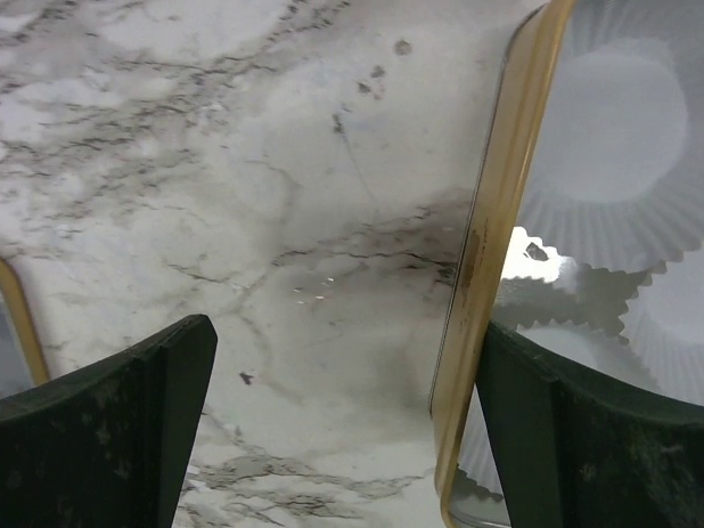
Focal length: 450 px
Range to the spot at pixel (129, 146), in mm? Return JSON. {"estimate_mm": 183}
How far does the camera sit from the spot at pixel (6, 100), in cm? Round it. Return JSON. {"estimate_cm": 18}
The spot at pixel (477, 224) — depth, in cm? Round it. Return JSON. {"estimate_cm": 16}
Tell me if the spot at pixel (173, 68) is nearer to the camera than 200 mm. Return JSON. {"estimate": true}
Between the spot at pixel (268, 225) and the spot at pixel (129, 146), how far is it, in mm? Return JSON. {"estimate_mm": 65}
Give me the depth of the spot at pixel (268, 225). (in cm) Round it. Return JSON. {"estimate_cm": 18}
